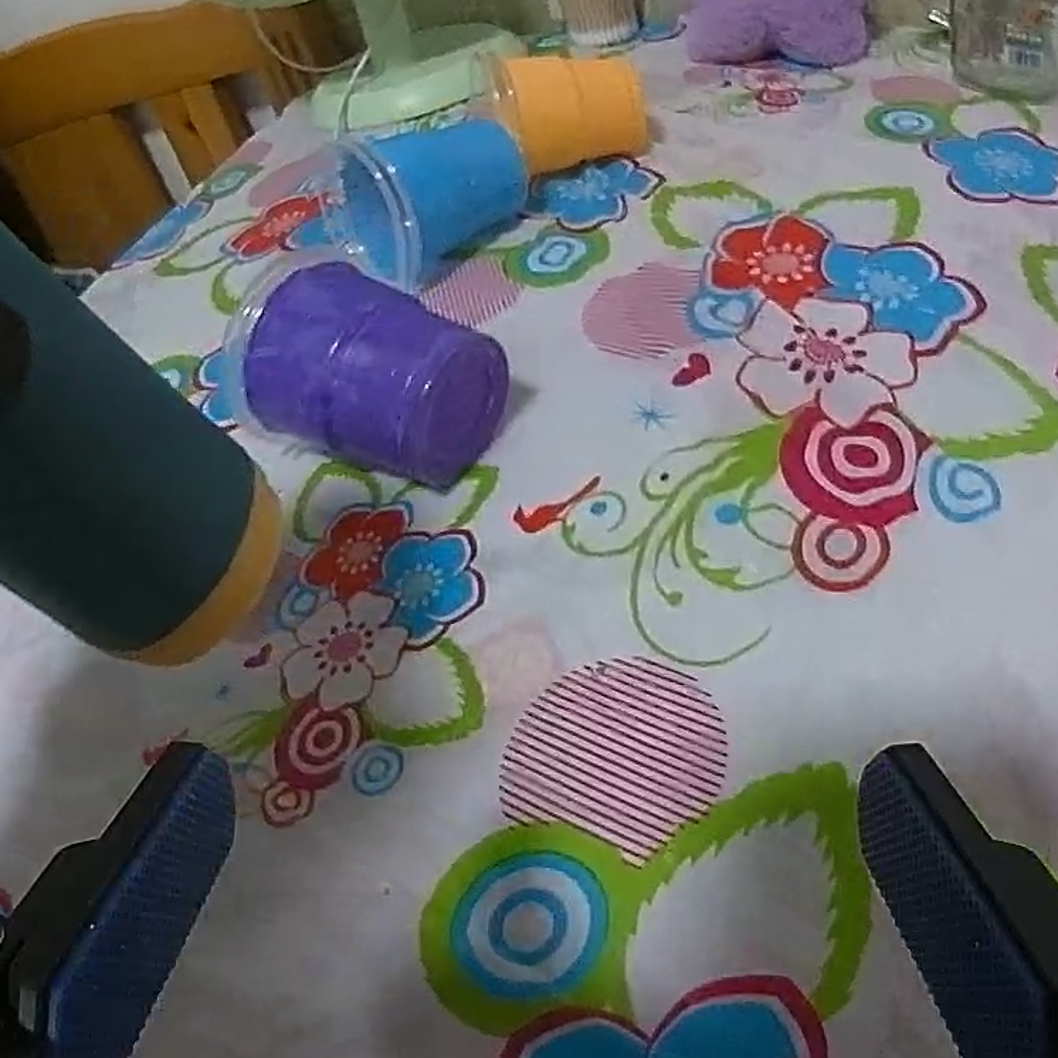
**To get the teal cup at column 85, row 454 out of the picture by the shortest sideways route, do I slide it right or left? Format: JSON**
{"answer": "left"}

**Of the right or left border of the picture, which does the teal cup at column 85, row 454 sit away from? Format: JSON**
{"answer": "right"}

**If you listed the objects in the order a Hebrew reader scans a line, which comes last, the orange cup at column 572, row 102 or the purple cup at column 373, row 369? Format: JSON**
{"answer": "the purple cup"}

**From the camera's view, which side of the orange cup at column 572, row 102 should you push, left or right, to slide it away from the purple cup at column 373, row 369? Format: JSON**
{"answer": "left"}

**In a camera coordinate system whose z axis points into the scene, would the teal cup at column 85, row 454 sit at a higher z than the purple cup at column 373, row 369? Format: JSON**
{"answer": "no"}

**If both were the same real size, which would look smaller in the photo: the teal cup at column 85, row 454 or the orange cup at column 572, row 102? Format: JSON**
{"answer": "the orange cup"}

